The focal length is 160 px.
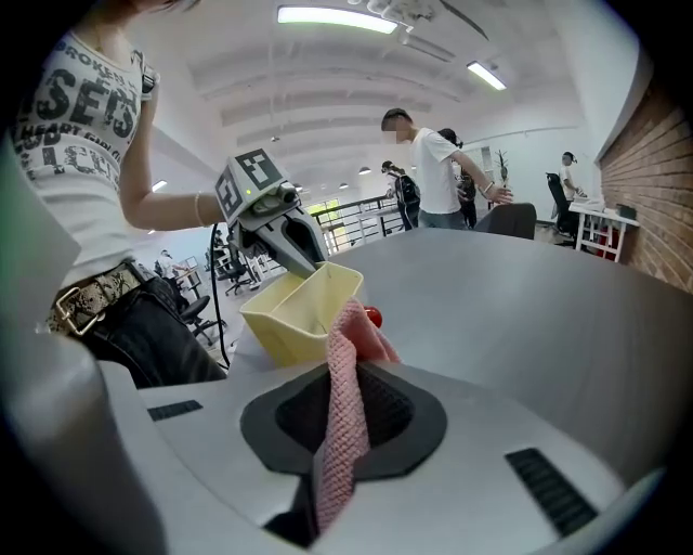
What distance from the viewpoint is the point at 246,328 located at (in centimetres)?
30.2

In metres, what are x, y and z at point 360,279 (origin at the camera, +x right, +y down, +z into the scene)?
(0.014, 0.006, 0.209)

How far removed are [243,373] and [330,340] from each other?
20.2cm

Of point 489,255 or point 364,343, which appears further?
point 489,255

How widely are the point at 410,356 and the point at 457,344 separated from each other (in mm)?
60

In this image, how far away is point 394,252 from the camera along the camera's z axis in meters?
0.539

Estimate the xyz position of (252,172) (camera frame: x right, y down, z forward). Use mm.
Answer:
(-116, -122, 160)

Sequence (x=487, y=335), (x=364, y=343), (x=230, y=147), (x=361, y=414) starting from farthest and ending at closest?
(x=230, y=147), (x=487, y=335), (x=364, y=343), (x=361, y=414)

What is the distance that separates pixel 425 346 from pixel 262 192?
0.271 metres

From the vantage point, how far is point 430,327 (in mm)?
206

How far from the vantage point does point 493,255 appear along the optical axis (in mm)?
335

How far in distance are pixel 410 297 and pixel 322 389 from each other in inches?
9.58

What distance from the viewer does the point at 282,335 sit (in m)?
0.140

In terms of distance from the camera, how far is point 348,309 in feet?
0.337

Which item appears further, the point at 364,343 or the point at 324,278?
the point at 324,278

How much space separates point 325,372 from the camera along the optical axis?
81 mm

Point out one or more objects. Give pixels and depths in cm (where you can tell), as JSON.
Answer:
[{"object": "pink cloth", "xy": [347, 401], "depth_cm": 7.4}, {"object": "box", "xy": [298, 314]}]

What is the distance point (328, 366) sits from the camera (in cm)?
8.6
